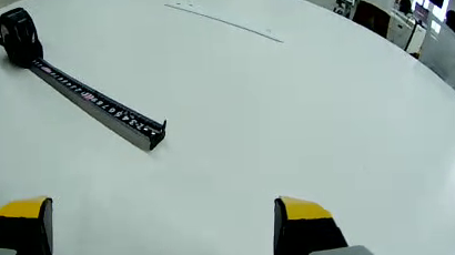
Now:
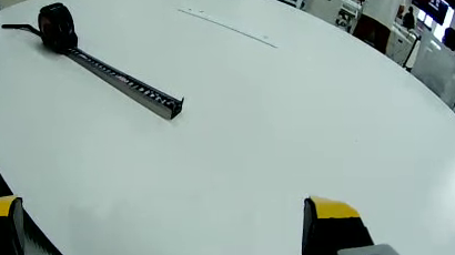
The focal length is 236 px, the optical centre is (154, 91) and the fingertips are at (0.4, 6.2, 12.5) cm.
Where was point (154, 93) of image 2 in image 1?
[129, 115]
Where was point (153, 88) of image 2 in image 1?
[127, 107]
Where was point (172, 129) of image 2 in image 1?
[151, 162]
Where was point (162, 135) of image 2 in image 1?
[139, 171]
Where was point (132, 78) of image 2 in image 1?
[101, 95]
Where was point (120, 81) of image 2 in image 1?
[87, 100]
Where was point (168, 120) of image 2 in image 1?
[147, 151]
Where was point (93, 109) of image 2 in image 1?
[54, 139]
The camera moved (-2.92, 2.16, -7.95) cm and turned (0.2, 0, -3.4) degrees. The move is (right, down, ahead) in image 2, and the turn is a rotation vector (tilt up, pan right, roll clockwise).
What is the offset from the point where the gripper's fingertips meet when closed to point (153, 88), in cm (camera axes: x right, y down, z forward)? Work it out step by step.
Same point in image 1: (127, 107)
Lens distortion: small
With the camera's turn undone = (127, 107) rotated by (-0.2, 0, 3.4) degrees = (126, 106)
Disparity in x = 126 − 153 = -27 px
Pixels from centre = 126 − 154 = -28 px
Depth = (focal length × move right − pixels from centre × move ahead) ÷ disparity = (236 × (-2.92) − (-28) × (-7.95)) ÷ (-27) = (-689.12 − 222.6) ÷ (-27) = -911.72 ÷ (-27) = 33.8 cm
Right of the camera = (x − centre x) × depth ÷ focal length = (153 − 154) × 33.8 ÷ 236 = -0.1 cm
Down from the camera = (y − centre y) × depth ÷ focal length = (88 − 91) × 33.8 ÷ 236 = -0.4 cm
From the fingertips = (right, down, depth) − fingertips = (-0.1, -0.4, 33.8) − (0.4, 6.2, 12.5) = (-0.5, -6.6, 21.3) cm
Between the fingers? no
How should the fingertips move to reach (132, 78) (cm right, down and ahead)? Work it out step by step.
Same point in image 1: (101, 95)
Lens distortion: small
With the camera's turn undone = (101, 95) rotated by (-0.2, 0, 3.4) degrees = (101, 93)
Disparity in x = 101 − 132 = -31 px
Pixels from centre = 101 − 154 = -53 px
Depth = (focal length × move right − pixels from centre × move ahead) ÷ disparity = (236 × (-2.92) − (-53) × (-7.95)) ÷ (-31) = (-689.12 − 421.35) ÷ (-31) = -1110.47 ÷ (-31) = 35.8 cm
Right of the camera = (x − centre x) × depth ÷ focal length = (132 − 154) × 35.8 ÷ 236 = -3.3 cm
Down from the camera = (y − centre y) × depth ÷ focal length = (78 − 91) × 35.8 ÷ 236 = -2.0 cm
From the fingertips = (right, down, depth) − fingertips = (-3.3, -2.0, 35.8) − (0.4, 6.2, 12.5) = (-3.7, -8.2, 23.3) cm
Between the fingers? no
